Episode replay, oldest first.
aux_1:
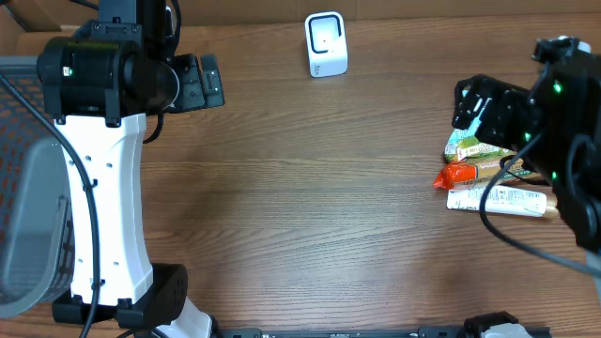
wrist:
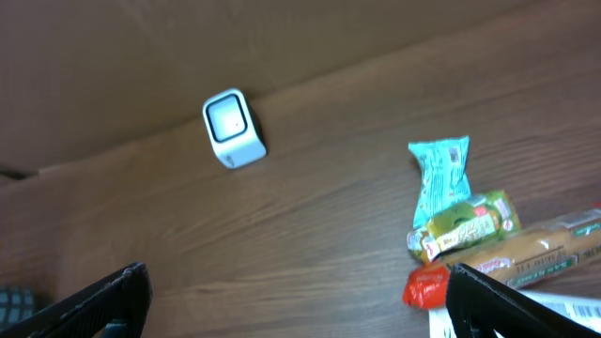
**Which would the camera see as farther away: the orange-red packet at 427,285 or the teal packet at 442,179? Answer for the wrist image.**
teal packet

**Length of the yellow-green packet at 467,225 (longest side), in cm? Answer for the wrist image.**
14.0

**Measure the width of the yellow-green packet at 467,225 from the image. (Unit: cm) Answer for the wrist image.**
5.8

